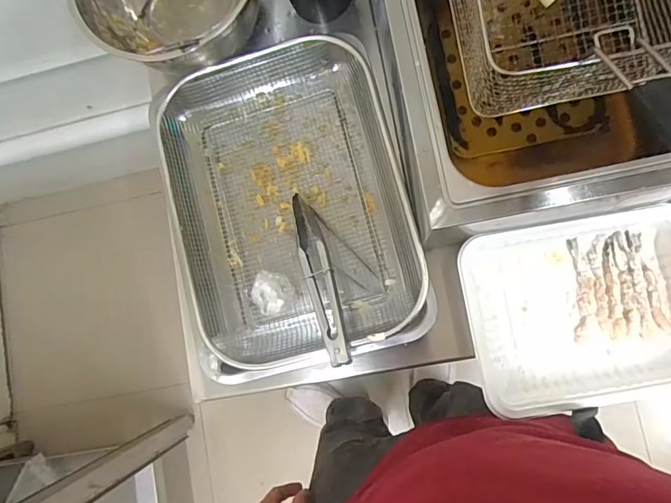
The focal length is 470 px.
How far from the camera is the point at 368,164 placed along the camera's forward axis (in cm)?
61.2

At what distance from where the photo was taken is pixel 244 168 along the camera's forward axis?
63.1cm

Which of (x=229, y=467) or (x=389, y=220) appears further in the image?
(x=229, y=467)

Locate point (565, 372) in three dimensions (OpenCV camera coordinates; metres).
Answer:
(0.265, 0.139, 0.549)

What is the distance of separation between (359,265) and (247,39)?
0.33 meters

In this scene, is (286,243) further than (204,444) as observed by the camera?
No

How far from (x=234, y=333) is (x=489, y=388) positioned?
305mm

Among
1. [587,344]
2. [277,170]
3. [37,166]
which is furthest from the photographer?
[37,166]

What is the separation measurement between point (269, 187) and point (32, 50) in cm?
60.7

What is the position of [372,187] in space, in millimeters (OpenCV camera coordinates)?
(48, -81, 608)

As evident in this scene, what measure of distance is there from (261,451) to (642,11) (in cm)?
131.9

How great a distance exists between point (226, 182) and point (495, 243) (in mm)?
353

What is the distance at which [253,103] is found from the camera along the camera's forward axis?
0.64 metres

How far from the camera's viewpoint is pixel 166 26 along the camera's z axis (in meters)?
0.65

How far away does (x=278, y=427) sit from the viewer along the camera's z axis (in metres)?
1.37

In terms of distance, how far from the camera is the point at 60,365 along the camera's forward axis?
154.2 centimetres

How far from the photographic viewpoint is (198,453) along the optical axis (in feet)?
4.47

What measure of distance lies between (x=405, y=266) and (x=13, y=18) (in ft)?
2.62

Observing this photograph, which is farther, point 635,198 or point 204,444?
point 204,444

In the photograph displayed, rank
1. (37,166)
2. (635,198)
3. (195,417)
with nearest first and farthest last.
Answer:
(635,198) < (195,417) < (37,166)

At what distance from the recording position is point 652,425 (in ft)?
4.12

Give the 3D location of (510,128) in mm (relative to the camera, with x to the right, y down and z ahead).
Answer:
(198, -140, 540)

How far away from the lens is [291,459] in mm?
1351
